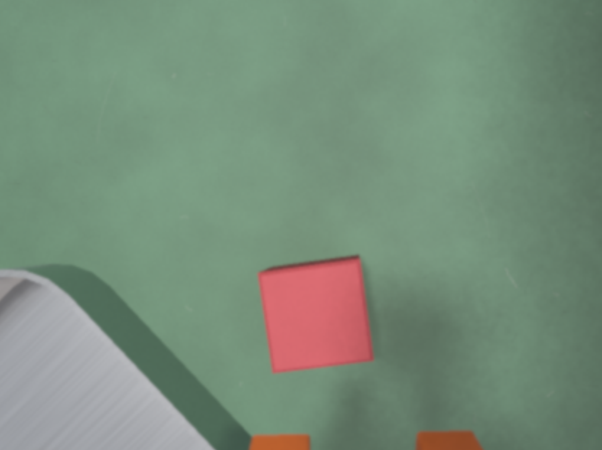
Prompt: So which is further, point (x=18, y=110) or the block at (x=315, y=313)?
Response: Point (x=18, y=110)

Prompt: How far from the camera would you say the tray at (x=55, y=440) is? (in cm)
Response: Approx. 21.1cm

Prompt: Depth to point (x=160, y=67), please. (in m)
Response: Approx. 0.211m

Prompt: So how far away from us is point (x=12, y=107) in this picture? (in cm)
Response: Approx. 21.7cm

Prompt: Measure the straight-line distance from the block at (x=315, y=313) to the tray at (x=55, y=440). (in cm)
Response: Approx. 12.3cm

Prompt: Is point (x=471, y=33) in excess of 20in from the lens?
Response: No

